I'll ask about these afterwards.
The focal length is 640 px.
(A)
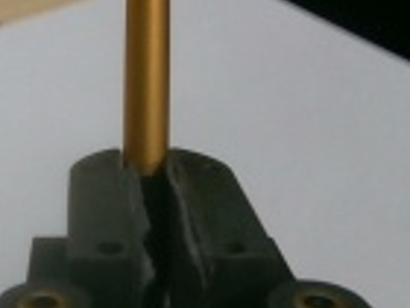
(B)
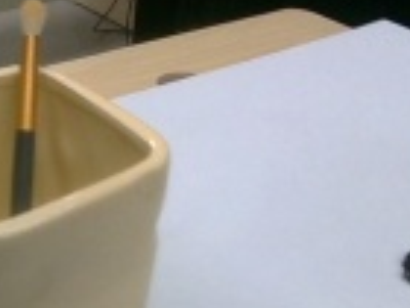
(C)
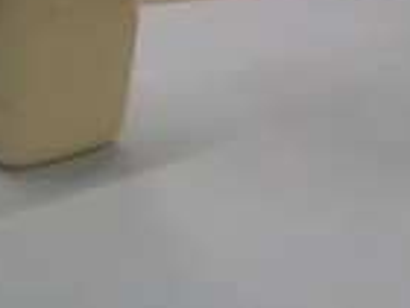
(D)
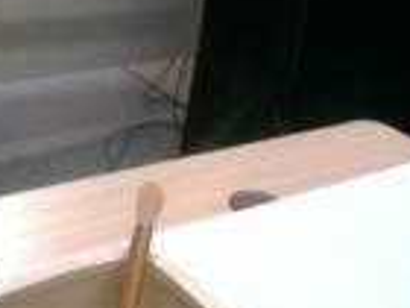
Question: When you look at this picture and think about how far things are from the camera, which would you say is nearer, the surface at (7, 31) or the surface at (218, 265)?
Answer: the surface at (218, 265)

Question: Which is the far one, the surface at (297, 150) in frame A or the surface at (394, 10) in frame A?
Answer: the surface at (394, 10) in frame A

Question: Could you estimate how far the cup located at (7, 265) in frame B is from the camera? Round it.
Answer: 16 centimetres

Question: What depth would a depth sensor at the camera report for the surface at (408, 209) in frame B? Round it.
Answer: 40 centimetres

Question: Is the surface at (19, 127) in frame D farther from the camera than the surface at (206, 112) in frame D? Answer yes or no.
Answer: yes

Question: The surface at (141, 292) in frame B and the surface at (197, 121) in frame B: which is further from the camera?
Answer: the surface at (197, 121) in frame B

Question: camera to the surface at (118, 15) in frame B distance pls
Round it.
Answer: 219 centimetres

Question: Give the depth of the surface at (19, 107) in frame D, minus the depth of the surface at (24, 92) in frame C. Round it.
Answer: 167 centimetres

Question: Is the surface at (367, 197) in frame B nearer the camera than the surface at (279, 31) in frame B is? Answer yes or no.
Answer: yes

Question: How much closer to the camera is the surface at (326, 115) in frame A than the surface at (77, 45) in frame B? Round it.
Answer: 162 centimetres

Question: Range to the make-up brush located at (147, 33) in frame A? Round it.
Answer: 8 centimetres

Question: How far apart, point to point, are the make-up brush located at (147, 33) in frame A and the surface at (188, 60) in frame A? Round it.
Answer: 38 centimetres

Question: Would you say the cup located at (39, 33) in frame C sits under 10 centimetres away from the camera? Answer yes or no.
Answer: no

